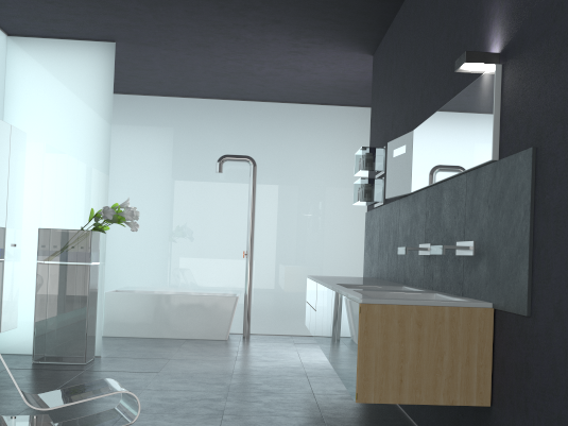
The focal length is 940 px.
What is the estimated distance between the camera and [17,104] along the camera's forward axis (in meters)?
11.4

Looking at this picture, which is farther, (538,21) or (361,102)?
(361,102)

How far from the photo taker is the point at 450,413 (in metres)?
6.07

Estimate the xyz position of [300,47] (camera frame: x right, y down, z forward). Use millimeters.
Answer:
(208, -1978, 11303)

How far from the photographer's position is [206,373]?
1014 centimetres

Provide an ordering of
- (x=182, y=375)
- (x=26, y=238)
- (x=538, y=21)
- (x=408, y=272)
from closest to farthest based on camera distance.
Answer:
(x=538, y=21)
(x=408, y=272)
(x=182, y=375)
(x=26, y=238)

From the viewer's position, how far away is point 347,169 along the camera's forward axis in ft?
50.4

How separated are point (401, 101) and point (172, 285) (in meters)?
7.27

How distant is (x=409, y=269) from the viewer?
26.0ft

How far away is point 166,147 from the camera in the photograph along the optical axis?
15309 millimetres

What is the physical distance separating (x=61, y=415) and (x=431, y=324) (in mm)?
3540

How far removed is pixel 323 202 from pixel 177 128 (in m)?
2.63

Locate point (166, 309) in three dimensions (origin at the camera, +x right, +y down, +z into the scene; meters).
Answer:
(-1.73, 1.43, 14.02)

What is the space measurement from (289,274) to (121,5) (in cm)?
651

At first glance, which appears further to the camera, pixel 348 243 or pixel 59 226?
pixel 348 243

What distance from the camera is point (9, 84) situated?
1145 cm

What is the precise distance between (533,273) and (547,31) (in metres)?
1.13

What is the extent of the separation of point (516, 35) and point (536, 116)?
0.64 m

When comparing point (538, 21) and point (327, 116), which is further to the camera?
point (327, 116)

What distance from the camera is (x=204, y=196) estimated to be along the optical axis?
15289 mm

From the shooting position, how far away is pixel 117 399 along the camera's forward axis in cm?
819

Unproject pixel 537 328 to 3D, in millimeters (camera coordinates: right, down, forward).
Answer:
(1165, 531, 4249)

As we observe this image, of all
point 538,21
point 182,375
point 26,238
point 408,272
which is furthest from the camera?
point 26,238
